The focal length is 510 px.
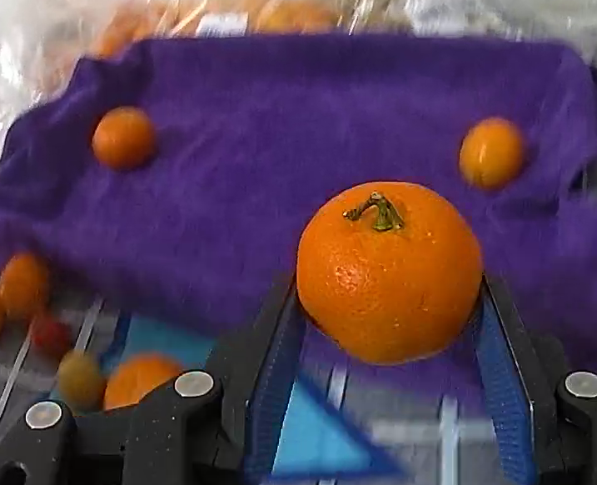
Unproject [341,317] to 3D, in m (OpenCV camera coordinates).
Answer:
(0.009, 0.016, 0.106)

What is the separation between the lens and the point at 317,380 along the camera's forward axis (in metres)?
0.202

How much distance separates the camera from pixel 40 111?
0.324 metres

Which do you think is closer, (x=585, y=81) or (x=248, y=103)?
(x=585, y=81)

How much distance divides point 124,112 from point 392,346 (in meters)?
0.272

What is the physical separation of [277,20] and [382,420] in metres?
0.302

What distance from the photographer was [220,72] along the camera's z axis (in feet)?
1.210

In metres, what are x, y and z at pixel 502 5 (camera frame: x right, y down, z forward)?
(0.138, -0.162, 0.305)

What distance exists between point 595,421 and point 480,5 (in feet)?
1.039

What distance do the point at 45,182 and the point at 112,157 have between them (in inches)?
2.07

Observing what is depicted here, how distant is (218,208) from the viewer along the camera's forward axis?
0.915ft

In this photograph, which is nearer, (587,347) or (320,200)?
(587,347)

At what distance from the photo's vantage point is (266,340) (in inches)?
3.81

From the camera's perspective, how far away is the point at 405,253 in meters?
0.102

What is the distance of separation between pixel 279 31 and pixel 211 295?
0.734ft

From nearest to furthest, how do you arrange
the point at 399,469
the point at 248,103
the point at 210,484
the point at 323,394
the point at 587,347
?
the point at 210,484 → the point at 587,347 → the point at 399,469 → the point at 323,394 → the point at 248,103

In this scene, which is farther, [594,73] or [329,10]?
[329,10]

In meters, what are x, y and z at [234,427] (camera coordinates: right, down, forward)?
(-0.011, 0.029, 0.077)

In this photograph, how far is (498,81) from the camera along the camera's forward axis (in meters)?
0.284

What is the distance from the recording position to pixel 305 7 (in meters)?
0.377

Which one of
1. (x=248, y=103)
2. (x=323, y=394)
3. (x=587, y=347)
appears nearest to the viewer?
(x=587, y=347)

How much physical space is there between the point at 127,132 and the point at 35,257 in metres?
0.102

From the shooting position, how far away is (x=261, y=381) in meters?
0.086
